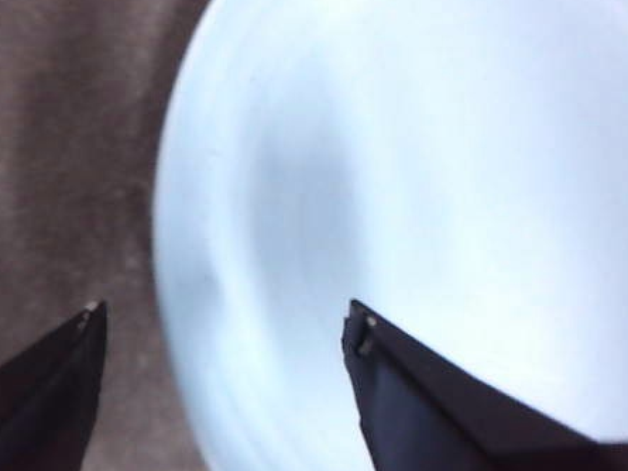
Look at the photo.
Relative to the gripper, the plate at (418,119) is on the right.
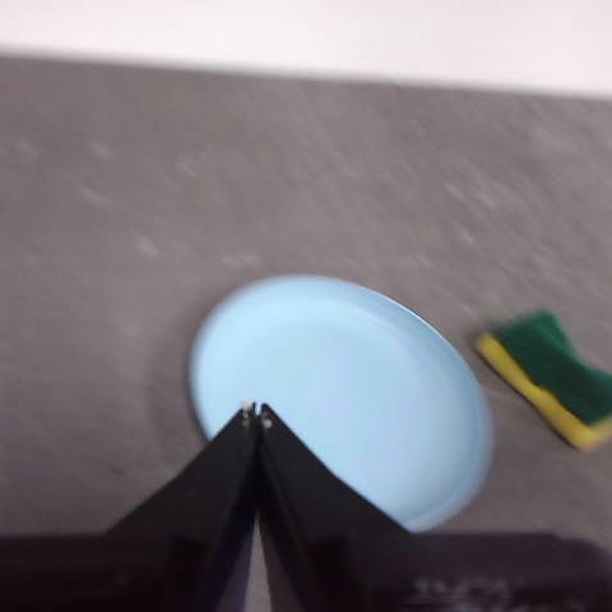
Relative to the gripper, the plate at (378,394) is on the right.
